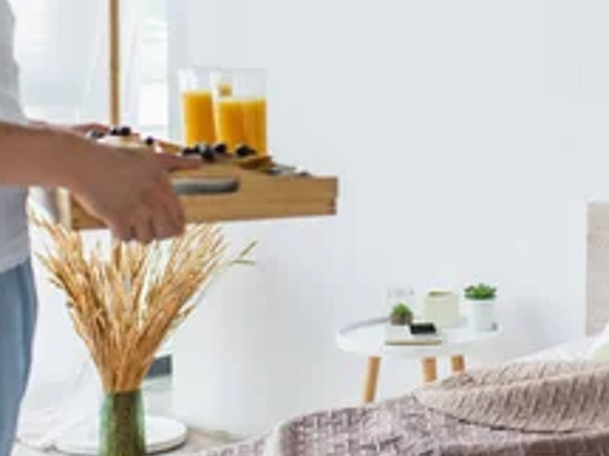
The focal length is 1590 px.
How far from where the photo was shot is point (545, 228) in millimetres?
3826

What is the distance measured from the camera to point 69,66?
15.1 feet

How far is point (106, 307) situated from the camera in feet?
13.6

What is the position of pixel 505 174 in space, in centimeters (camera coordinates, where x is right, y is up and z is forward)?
(49, 13, 387)

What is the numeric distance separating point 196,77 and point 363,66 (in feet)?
6.31

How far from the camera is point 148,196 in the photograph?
147cm

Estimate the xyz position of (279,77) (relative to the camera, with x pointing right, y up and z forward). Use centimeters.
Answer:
(-7, 40, 428)

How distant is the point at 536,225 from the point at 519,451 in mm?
1308

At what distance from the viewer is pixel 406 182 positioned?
4.05 meters

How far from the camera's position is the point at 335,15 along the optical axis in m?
4.15

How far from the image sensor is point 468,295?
372cm

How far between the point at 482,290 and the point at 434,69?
0.60 m

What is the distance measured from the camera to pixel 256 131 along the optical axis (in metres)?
2.08

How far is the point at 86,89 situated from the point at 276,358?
0.95 metres

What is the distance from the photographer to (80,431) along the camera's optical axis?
4.54 meters

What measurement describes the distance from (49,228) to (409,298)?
101cm

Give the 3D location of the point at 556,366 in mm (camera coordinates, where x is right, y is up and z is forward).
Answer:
(459, -254, 2890)

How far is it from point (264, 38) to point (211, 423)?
3.64 ft
